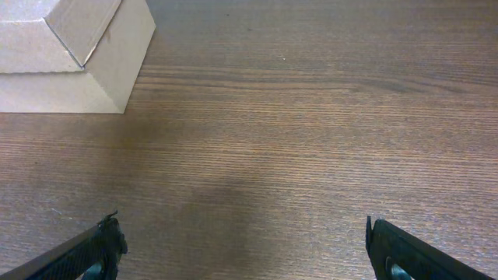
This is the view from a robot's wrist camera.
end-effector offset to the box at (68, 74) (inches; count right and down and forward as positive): [-5.6, -1.4, +5.1]
